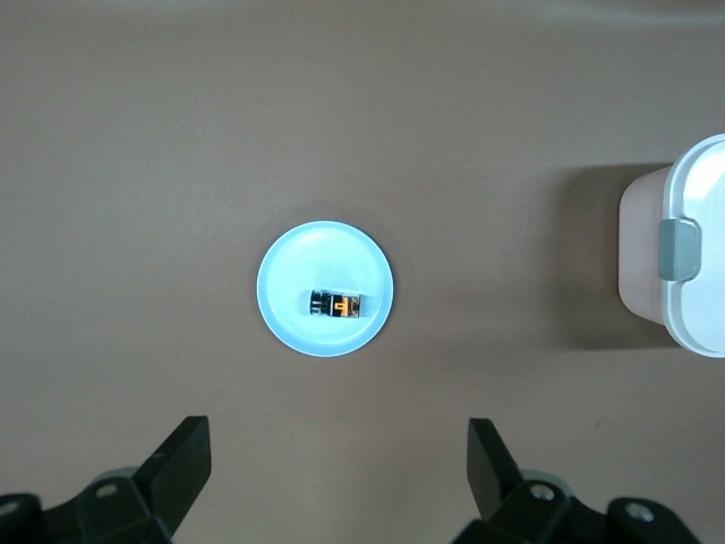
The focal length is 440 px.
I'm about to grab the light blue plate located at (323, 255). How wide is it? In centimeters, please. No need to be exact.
18 cm

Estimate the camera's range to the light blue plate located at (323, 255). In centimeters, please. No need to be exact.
61 cm

